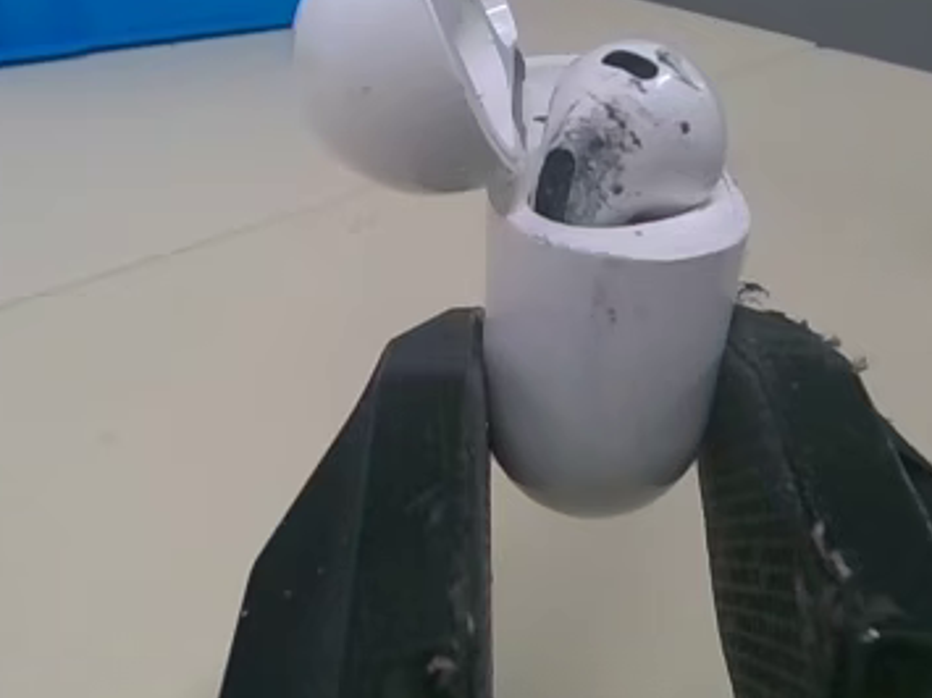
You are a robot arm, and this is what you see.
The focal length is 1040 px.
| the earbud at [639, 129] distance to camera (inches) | 3 |
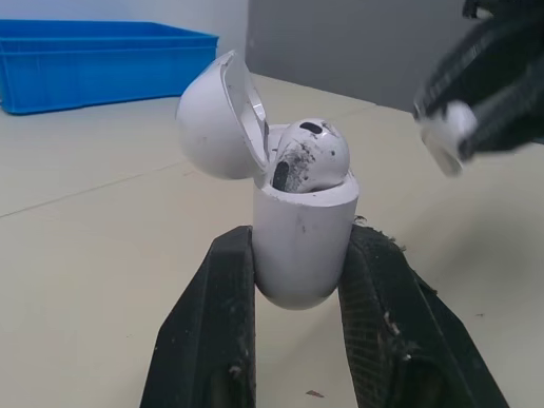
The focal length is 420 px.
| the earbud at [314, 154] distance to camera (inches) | 3 |
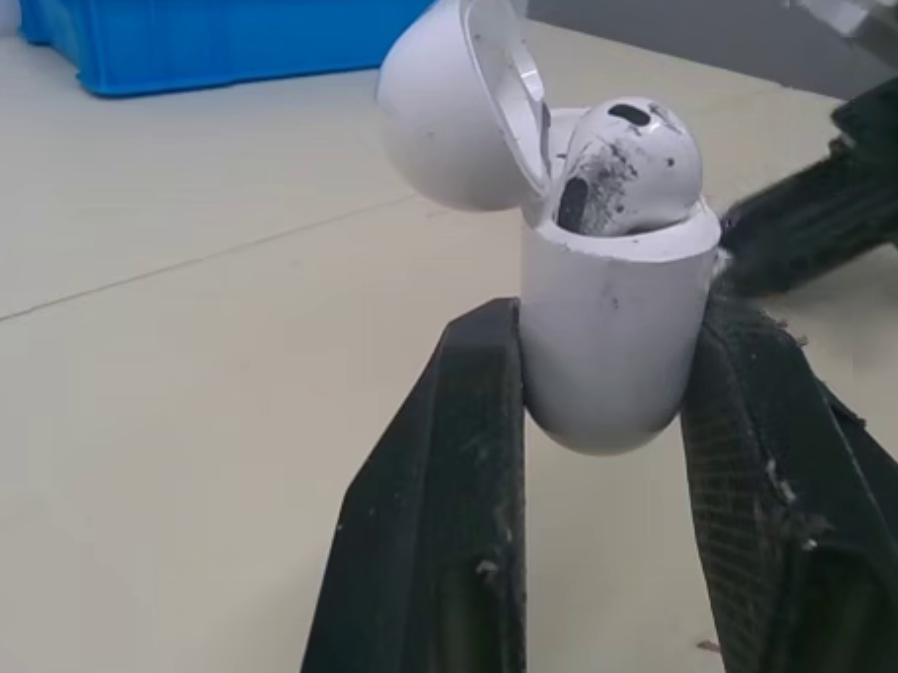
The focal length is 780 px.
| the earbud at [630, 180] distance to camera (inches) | 3 |
